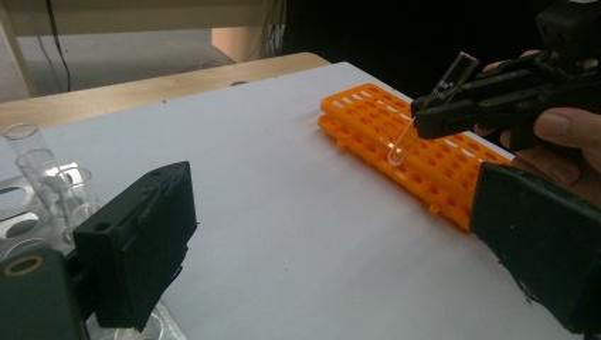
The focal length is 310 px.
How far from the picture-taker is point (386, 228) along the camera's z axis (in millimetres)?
320

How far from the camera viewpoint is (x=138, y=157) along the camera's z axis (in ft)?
1.062

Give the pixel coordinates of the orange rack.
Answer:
(418, 155)

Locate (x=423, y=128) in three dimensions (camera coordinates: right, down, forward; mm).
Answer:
(94, -32, 235)

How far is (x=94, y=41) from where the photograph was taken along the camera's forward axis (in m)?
1.914

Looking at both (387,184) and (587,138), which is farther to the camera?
(387,184)

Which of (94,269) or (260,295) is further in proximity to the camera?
(260,295)

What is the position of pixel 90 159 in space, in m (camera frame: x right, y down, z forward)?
(-0.212, -0.011, 0.308)

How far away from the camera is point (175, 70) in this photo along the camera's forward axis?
6.020ft

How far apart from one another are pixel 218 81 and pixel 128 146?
0.762ft

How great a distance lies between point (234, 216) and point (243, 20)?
169.5cm

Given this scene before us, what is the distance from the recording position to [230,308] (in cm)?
22.8

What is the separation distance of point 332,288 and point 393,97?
302mm

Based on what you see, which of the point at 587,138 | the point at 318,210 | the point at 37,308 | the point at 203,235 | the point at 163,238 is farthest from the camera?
the point at 318,210

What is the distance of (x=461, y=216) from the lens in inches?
12.81

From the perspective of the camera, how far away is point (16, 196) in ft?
0.584

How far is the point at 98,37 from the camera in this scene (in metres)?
1.971

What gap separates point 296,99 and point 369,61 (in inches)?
37.29
